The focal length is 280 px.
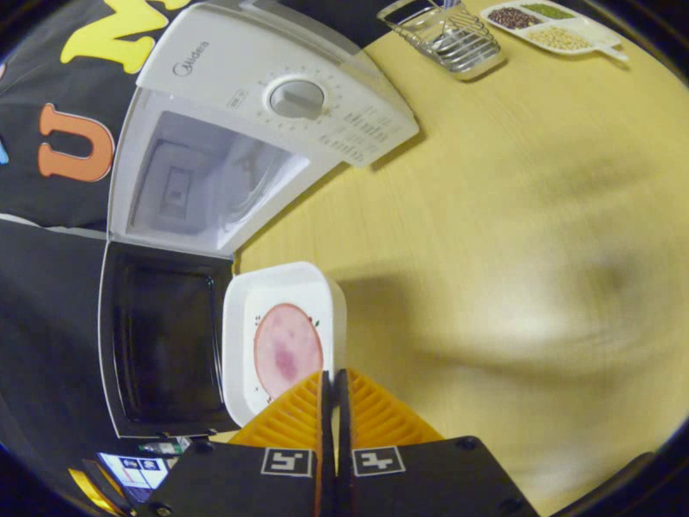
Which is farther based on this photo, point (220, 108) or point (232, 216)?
point (232, 216)

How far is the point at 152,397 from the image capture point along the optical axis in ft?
0.902

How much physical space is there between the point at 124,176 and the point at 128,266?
0.188 metres

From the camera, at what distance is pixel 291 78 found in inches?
5.57

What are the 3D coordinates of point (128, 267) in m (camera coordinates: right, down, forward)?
(-0.322, 0.014, 0.326)

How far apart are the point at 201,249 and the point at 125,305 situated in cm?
16.3

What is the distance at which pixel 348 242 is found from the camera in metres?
0.294

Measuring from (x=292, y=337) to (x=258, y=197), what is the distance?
10.03 inches

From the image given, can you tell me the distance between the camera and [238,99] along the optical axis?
14.9cm

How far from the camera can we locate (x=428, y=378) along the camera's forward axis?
0.668ft

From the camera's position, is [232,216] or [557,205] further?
[232,216]

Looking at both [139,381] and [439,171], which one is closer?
[439,171]

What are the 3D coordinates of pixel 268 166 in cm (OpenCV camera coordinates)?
(-10.1, -14.3, 35.0)

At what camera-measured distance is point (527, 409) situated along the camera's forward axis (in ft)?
0.458

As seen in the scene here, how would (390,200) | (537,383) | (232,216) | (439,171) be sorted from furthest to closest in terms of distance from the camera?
(232,216) → (390,200) → (439,171) → (537,383)

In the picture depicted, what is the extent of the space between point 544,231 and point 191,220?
455 millimetres

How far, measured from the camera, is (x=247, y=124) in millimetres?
205

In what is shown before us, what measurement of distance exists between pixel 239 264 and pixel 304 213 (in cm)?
19.1

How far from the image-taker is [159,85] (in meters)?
0.114

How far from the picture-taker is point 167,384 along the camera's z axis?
0.302 m

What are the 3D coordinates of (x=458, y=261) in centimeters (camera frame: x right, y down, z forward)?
(9.0, 0.3, 20.7)

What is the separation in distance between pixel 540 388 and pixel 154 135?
38.9cm

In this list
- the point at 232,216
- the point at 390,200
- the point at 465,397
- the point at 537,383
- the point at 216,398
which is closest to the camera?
the point at 537,383
